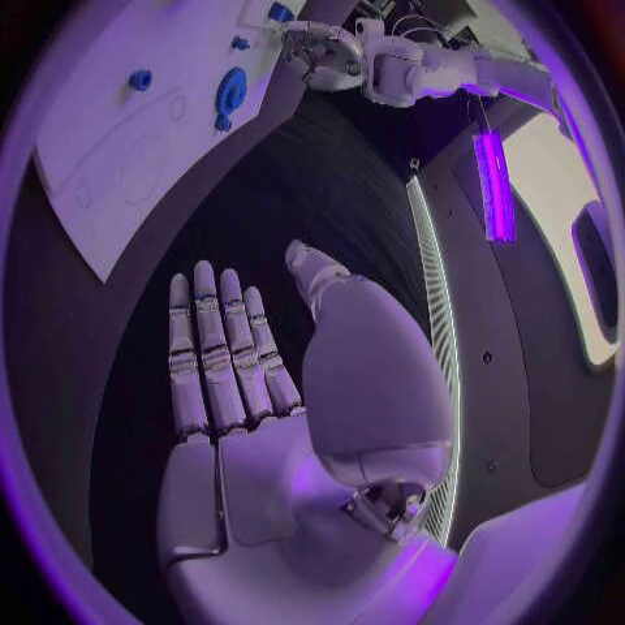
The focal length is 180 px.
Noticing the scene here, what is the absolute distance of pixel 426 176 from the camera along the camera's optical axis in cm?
216.4

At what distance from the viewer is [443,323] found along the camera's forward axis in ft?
5.037

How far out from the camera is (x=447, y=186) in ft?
5.770

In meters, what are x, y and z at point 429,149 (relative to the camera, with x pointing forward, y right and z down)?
(1.948, 1.954, -2.112)

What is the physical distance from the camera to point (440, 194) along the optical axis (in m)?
1.871

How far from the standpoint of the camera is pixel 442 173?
185.9cm

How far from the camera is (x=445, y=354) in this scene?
1372mm

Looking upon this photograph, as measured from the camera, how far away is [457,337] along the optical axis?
1.354 meters

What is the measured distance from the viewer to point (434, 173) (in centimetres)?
201.2

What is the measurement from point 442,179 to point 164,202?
10.266 ft

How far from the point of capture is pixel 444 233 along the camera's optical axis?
5.753 feet

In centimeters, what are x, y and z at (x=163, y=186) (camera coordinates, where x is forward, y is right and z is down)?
(15.7, -18.6, -12.9)

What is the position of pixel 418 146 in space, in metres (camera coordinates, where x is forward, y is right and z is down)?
(1.974, 1.761, -2.116)
